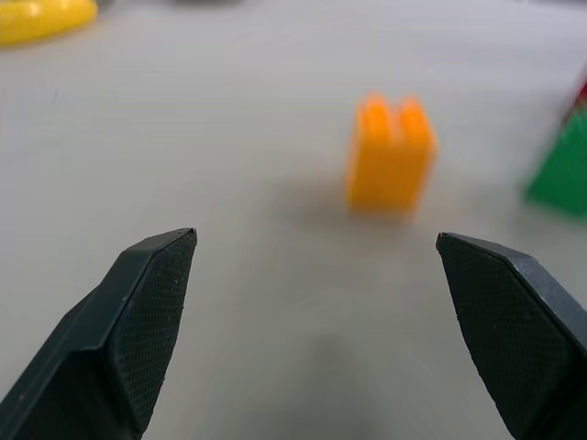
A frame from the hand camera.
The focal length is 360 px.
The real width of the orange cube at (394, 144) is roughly 36 millimeters.
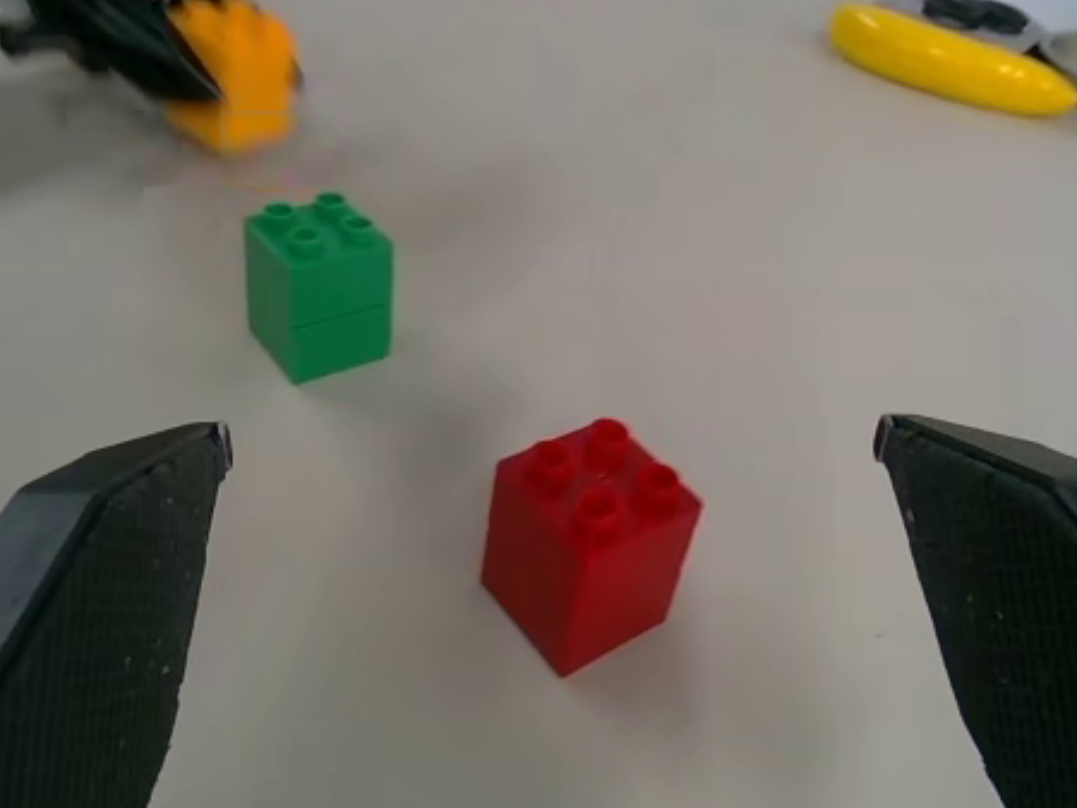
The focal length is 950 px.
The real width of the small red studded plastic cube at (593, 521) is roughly 48 millimeters.
